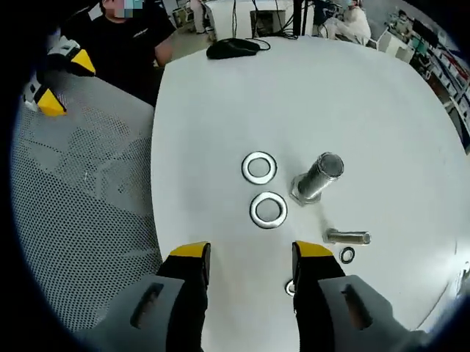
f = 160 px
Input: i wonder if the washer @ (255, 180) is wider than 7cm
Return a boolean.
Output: false
